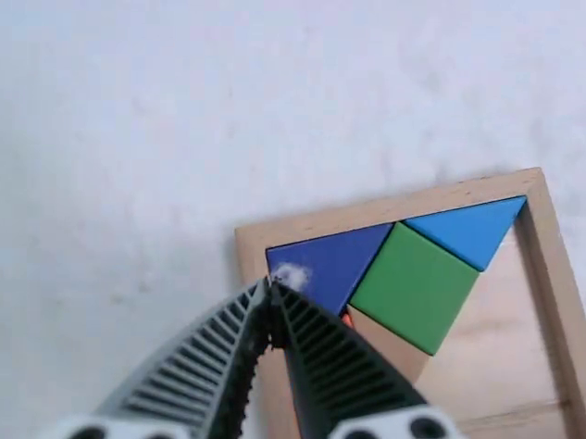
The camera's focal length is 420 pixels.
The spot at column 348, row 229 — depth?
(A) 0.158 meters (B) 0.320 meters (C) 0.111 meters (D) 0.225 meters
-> (A) 0.158 meters
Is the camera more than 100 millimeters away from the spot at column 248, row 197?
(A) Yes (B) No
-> (A) Yes
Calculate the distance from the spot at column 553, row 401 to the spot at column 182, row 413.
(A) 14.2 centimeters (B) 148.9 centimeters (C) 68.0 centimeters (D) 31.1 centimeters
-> (A) 14.2 centimeters
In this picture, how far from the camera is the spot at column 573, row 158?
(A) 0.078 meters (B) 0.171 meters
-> (B) 0.171 meters
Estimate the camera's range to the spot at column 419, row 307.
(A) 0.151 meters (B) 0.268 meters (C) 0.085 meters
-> (A) 0.151 meters
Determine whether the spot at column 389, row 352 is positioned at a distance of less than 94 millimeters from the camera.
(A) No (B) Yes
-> (A) No
